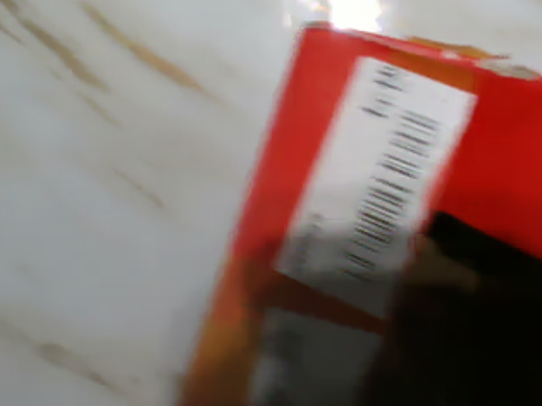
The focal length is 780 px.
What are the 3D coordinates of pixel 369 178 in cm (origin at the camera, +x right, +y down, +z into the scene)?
(3.1, -0.8, 24.4)

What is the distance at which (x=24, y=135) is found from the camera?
403 millimetres

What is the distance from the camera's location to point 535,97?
25.3cm

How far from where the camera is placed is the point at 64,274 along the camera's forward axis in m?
0.410

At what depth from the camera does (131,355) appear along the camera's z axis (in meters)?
0.413

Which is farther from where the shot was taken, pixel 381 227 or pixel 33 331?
pixel 33 331

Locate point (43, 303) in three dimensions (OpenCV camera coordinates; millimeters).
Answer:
(-117, 52, 412)

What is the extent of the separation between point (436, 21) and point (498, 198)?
0.147 meters

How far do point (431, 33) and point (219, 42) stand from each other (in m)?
0.106

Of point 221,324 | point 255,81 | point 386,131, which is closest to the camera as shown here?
point 386,131

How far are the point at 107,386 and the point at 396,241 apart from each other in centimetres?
23.0

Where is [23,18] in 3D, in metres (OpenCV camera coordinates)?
(-0.121, -0.090, 0.397)

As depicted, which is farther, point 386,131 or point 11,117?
point 11,117

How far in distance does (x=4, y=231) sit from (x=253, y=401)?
0.678 ft

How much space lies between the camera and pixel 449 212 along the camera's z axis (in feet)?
0.914

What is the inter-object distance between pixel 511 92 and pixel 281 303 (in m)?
0.103

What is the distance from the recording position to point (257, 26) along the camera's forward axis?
391 millimetres

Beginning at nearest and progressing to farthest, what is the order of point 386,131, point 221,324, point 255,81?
point 386,131 < point 221,324 < point 255,81

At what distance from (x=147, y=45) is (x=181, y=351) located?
0.517 feet

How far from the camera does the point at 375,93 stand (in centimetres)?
24.3

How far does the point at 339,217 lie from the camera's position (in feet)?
0.810

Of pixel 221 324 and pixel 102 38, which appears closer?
pixel 221 324

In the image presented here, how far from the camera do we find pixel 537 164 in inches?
10.22
